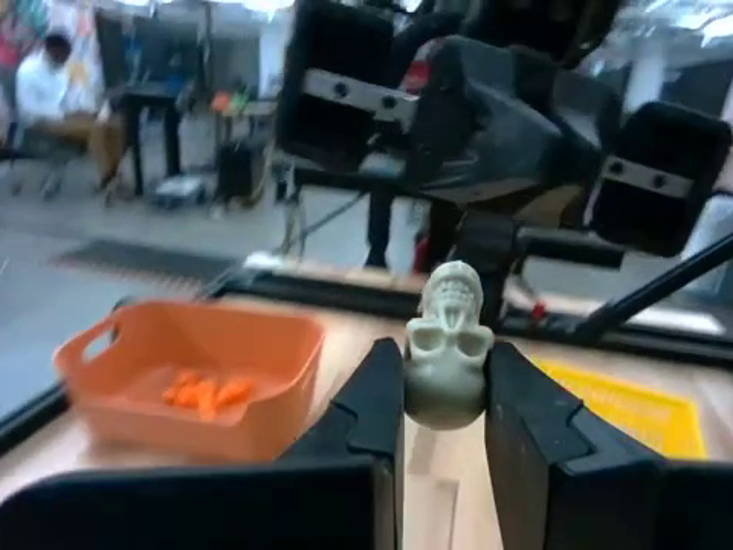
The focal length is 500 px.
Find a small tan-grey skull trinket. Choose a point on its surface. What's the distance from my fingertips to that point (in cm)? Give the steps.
Where the fingertips would meet: pixel (444, 366), depth: about 11.0 cm
Small tan-grey skull trinket: pixel (448, 350), depth: about 9.8 cm
Forward = object depth - fingertip depth = 9.8 - 11.0 = -1.2 cm
Right of the fingertips: about 0.0 cm
Down from the fingertips: about -0.5 cm
Total distance = sqrt(forward^2 + right^2 + down^2) = sqrt((-1.2)^2 + 0.0^2 + (-0.5)^2) = 1.3 cm
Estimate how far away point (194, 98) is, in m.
4.33
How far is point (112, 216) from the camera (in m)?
3.82
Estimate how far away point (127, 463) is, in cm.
39.4
